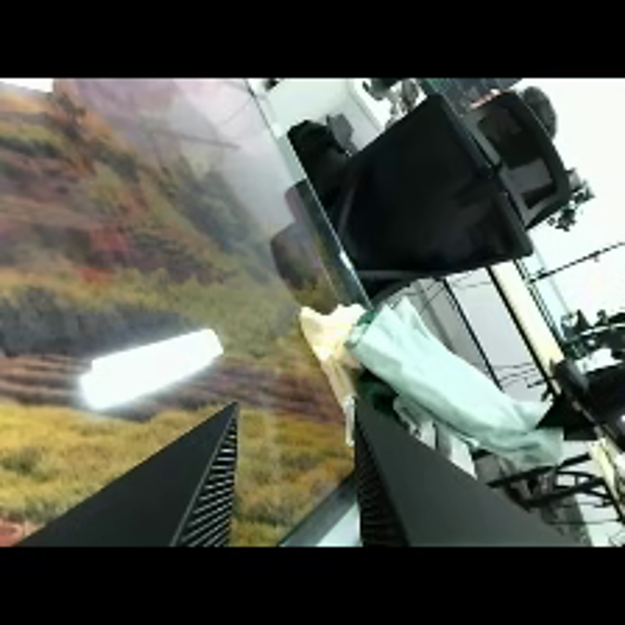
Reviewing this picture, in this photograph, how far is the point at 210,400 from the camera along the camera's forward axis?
73.1cm

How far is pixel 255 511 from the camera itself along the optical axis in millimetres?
711

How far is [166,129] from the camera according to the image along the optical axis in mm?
918

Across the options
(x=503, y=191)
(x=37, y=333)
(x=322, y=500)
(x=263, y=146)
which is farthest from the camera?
(x=503, y=191)

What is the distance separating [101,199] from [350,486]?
486 mm

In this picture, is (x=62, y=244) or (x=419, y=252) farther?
(x=419, y=252)

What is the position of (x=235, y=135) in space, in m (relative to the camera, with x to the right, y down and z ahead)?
(-0.093, -0.314, 1.119)

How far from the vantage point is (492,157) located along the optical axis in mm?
1687

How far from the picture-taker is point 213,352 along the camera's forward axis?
77.5 cm

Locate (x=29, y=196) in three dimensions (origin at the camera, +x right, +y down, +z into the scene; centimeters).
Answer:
(-24.6, -11.9, 62.9)

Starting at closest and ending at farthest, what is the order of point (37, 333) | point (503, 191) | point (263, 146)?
1. point (37, 333)
2. point (263, 146)
3. point (503, 191)

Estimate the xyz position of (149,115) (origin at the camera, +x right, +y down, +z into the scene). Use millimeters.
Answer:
(-190, -278, 896)

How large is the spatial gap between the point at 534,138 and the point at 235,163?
973mm

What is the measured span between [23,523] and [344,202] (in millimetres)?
1575

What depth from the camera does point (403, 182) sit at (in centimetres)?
182.2

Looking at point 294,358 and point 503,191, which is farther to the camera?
point 503,191

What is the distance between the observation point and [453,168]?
5.677 feet

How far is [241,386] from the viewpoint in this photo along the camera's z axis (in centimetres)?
79.2

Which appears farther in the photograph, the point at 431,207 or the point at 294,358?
the point at 431,207

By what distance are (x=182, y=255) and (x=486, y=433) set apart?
1.700ft

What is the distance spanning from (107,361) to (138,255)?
15.7cm

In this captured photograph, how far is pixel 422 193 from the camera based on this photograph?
5.940ft

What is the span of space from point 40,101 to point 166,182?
0.622 feet
